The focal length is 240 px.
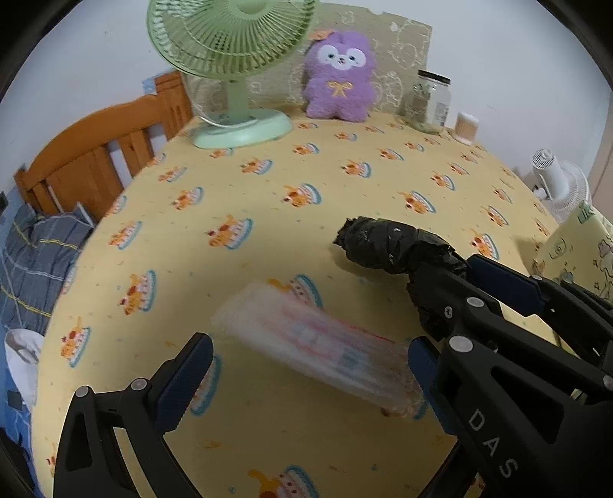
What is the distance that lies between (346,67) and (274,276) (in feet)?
1.360

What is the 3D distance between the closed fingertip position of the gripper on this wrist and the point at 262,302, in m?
0.033

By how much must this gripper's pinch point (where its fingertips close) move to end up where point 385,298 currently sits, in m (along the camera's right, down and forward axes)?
(0.049, -0.015, 0.015)

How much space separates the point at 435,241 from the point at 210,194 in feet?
0.673

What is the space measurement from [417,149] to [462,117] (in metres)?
0.227

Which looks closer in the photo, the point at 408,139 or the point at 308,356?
the point at 308,356

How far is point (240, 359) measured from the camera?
119 millimetres

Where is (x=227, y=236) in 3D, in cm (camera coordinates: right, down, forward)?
(-6.4, -2.5, 17.7)

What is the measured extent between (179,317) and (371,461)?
13.8 centimetres

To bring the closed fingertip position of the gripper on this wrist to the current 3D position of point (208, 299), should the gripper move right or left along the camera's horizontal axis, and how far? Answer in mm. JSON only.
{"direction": "left", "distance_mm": 65}

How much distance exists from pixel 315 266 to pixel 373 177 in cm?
14.5

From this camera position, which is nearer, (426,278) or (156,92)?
(426,278)

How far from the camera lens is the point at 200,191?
0.220 meters

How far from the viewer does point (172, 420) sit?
0.062m

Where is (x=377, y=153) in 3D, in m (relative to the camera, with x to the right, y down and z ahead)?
(0.095, -0.159, 0.289)

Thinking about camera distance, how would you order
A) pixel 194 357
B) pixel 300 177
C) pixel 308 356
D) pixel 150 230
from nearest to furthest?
1. pixel 194 357
2. pixel 308 356
3. pixel 150 230
4. pixel 300 177

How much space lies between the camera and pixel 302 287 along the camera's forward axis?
0.491 feet

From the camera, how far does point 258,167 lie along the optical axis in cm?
25.0

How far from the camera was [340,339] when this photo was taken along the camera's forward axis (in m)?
0.128

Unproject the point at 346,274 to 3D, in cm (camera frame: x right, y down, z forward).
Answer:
(2.5, 0.4, 15.7)

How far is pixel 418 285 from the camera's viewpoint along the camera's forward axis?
11.0 cm

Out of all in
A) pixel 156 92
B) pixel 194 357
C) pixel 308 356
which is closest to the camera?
pixel 194 357

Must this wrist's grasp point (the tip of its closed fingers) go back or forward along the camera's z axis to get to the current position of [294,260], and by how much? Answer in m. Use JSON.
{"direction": "forward", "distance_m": 0.033}

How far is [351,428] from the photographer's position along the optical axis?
9.7 cm

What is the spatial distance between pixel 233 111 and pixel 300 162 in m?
0.175

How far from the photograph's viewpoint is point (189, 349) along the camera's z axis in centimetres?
8.7

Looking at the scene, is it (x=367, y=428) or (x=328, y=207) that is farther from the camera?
(x=328, y=207)
